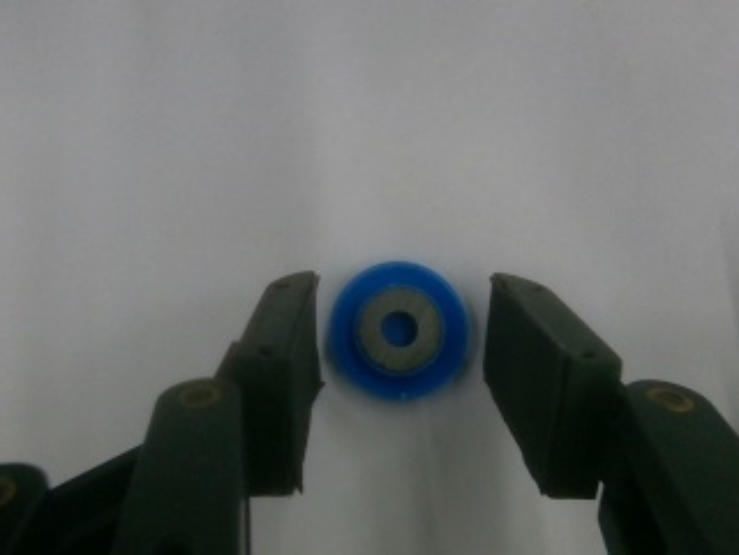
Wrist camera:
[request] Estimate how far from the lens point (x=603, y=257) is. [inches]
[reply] From where the picture was taken, point (x=603, y=257) is about 4.5 inches away.
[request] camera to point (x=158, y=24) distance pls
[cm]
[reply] The range from the camera to point (x=158, y=24) is 12.2 centimetres.
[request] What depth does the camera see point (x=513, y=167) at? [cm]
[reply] The distance between the lens and point (x=513, y=167) is 11.7 centimetres.
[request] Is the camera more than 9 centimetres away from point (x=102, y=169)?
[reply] Yes
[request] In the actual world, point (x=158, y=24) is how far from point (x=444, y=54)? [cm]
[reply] The segment joining point (x=158, y=24) and point (x=444, y=54) has a length of 7.1 centimetres.
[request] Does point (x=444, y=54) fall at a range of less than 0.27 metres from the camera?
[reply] Yes
